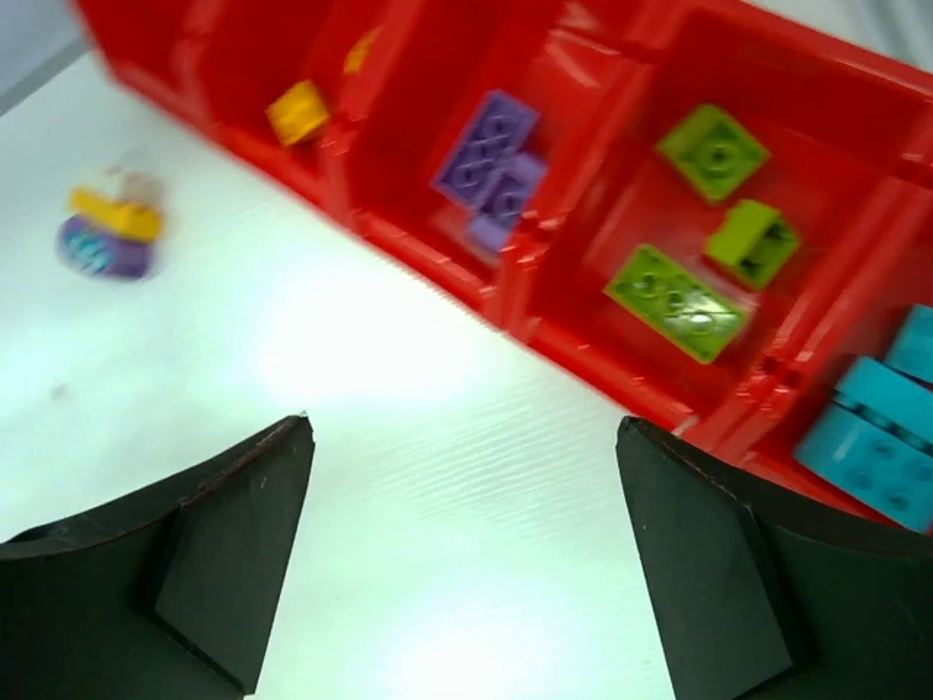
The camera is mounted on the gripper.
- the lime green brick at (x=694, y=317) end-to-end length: 6.4 centimetres
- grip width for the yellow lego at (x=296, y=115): 3.8 centimetres
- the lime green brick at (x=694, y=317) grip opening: 3.2 centimetres
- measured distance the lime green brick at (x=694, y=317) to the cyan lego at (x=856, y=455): 9.4 centimetres
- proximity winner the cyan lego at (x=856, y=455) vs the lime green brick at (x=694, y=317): the cyan lego
